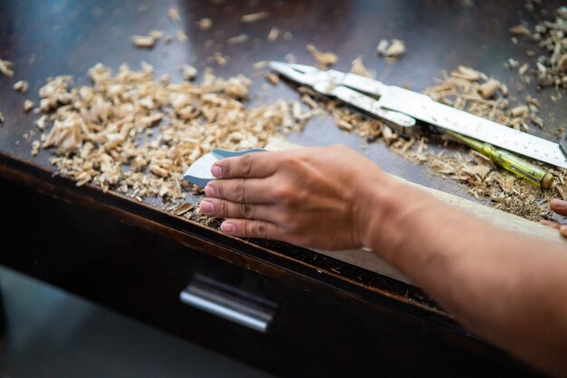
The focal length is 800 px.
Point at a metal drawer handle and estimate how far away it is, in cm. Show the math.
Location: (229, 303)
Opposite edges: (185, 288), (273, 318)
Size in the image = √((273 − 185)² + (318 − 288)²) = 93 px
Actual size ≈ 8.0 cm
Depth = focal length × actual size ÷ size in the image = 800 × 8.0 ÷ 93 = 68.8 cm
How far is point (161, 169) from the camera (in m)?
0.659
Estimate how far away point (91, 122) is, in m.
0.711
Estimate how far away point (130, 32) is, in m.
0.810
